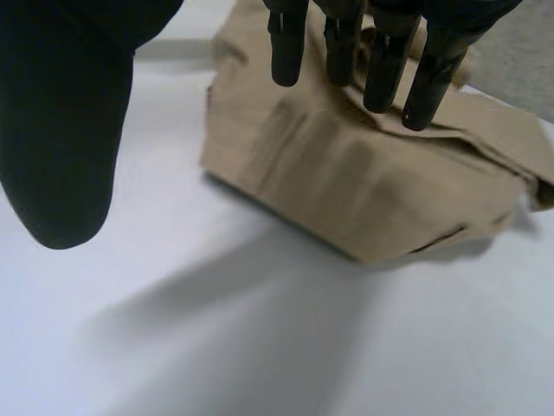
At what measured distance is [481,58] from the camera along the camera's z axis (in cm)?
61.4

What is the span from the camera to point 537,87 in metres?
0.576

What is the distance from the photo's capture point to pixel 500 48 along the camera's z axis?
59.1cm

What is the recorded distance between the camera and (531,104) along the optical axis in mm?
588

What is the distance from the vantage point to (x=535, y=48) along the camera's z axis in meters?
0.561

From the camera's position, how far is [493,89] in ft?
2.026
